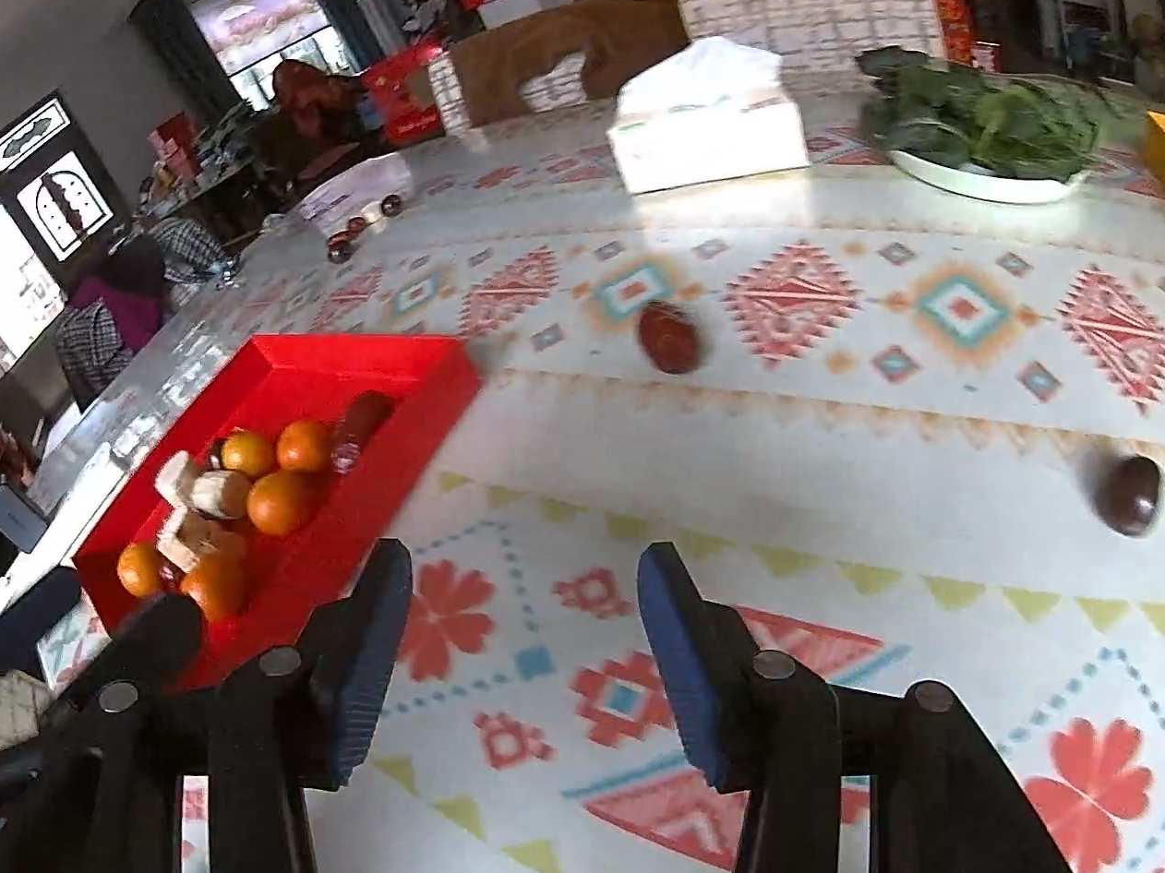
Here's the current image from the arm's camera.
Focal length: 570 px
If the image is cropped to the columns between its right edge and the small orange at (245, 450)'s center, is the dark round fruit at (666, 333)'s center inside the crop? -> yes
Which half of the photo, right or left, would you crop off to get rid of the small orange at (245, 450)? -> left
